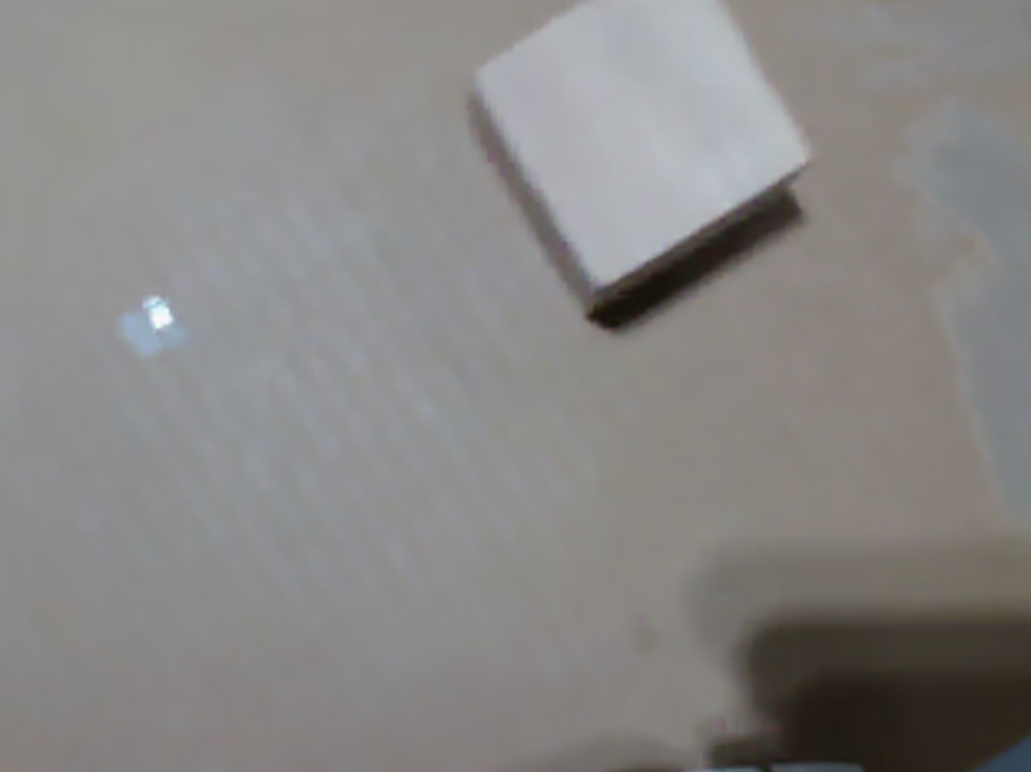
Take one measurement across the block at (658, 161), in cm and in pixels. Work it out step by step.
Actual size ≈ 5.2 cm
Edge pixels: (564, 15), (710, 241)
Apparent size = √((710 − 564)² + (241 − 15)²) = 269 px
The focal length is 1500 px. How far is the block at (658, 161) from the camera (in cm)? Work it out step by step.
Distance = focal length × actual size / apparent size = 1500 × 5.2 / 269 = 29.0 cm
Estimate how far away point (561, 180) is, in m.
0.29
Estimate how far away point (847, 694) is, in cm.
33.7
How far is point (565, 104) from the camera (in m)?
0.29
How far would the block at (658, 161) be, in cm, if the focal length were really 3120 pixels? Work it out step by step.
Distance = focal length × actual size / apparent size = 3120 × 5.2 / 269 = 60.3 cm
